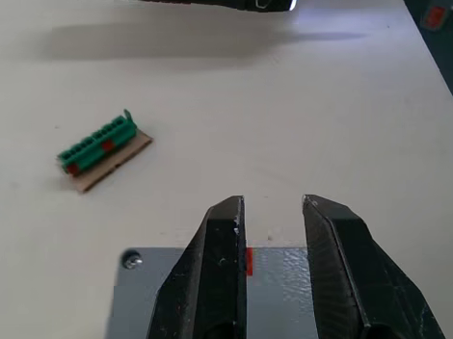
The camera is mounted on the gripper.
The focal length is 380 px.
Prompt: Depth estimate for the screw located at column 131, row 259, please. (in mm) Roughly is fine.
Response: 135 millimeters

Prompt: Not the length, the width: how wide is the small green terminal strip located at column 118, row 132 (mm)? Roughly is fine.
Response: 14 millimeters

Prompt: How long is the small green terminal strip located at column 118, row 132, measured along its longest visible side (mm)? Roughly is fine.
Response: 46 millimeters

